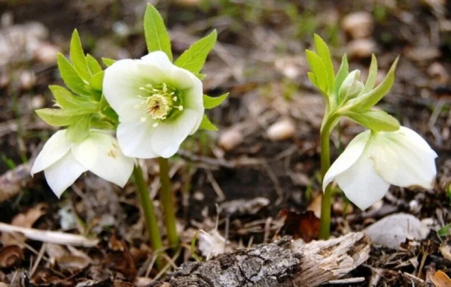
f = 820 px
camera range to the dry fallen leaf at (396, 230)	0.530 metres
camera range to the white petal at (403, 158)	0.460 metres
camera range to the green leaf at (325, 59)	0.492 metres
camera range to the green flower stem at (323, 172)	0.504 metres
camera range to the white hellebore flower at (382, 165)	0.460 metres
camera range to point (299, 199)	0.609 metres
